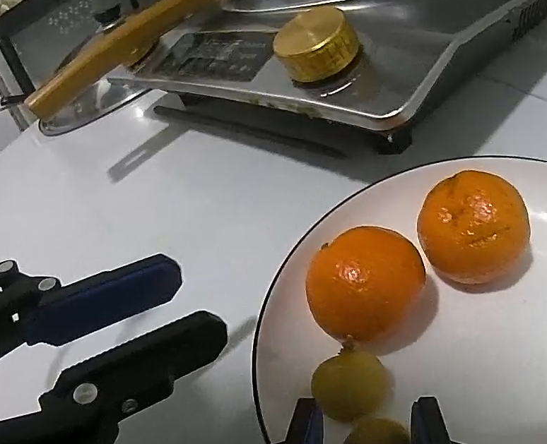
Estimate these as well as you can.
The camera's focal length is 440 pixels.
Distance of the spot at pixel <19, 124> from the lens?
Options: 508 mm | 340 mm | 1137 mm | 760 mm
1137 mm
Which one is deeper in the image, the spot at pixel <476, 337> or the spot at pixel <321, 76>?
Options: the spot at pixel <321, 76> | the spot at pixel <476, 337>
the spot at pixel <321, 76>
What's the camera depth reading for the spot at pixel <123, 430>?
Options: 358 mm | 179 mm | 714 mm
179 mm
Depth of the spot at pixel <314, 243> from the viewer?
Options: 178 mm | 68 mm | 110 mm
178 mm
Tell me the distance between the camera and the spot at pixel <191, 37>.
Options: 155 mm | 322 mm
322 mm
